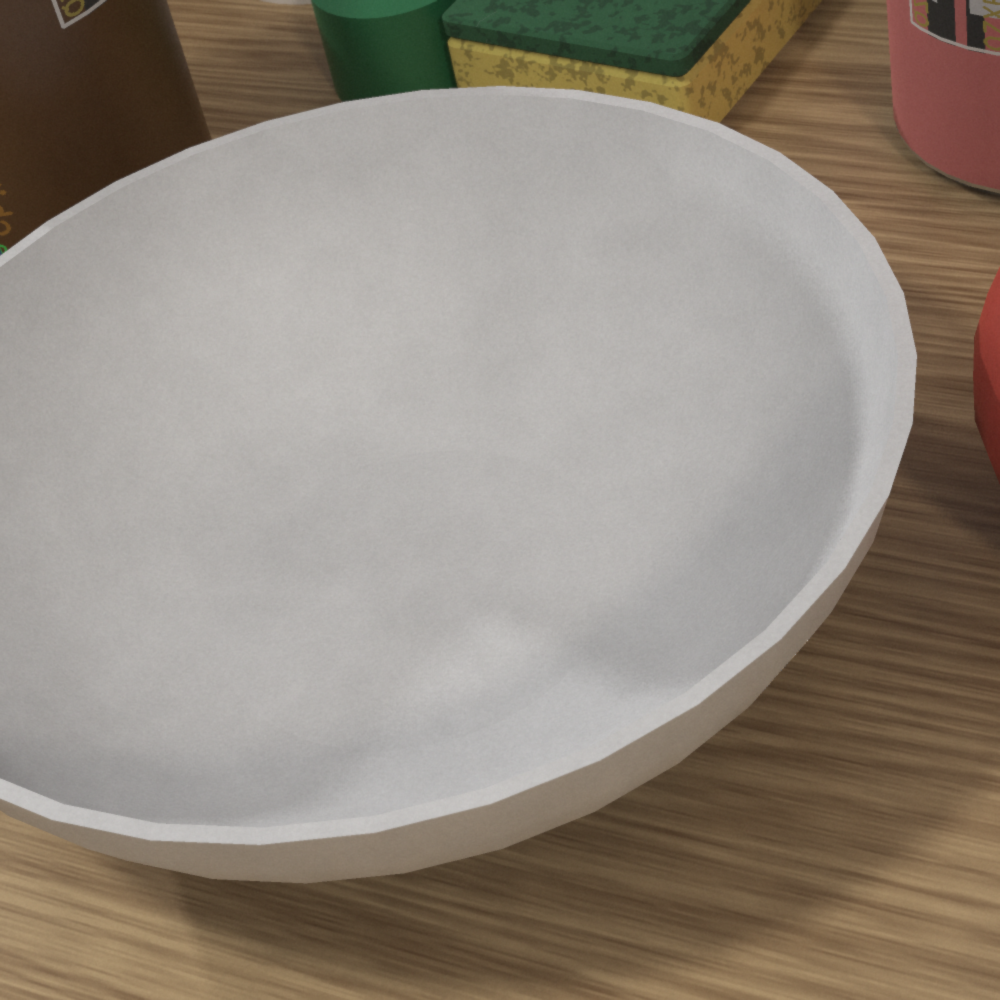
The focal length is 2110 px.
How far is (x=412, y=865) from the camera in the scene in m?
0.31

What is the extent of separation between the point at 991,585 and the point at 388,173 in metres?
0.15

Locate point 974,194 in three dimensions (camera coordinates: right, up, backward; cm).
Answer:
(10.3, 6.6, -45.8)

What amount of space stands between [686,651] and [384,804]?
58 millimetres

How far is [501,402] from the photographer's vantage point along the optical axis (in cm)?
42.7

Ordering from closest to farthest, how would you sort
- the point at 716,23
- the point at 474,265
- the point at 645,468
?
the point at 645,468, the point at 474,265, the point at 716,23

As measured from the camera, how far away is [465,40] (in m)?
0.50

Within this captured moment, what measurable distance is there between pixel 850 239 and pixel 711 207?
4.3cm

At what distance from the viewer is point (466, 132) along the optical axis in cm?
42.9

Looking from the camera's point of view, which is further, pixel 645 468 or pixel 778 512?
pixel 645 468

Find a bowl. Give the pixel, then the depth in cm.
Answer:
[424,474], 41.8 cm

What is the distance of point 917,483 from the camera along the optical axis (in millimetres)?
397

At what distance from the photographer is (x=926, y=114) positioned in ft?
1.48

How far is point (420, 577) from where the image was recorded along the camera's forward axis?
397mm

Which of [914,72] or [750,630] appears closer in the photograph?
[750,630]

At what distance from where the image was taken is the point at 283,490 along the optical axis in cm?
42.1

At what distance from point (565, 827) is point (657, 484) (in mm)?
78

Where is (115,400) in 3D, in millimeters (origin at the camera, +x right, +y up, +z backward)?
(-77, 20, -424)
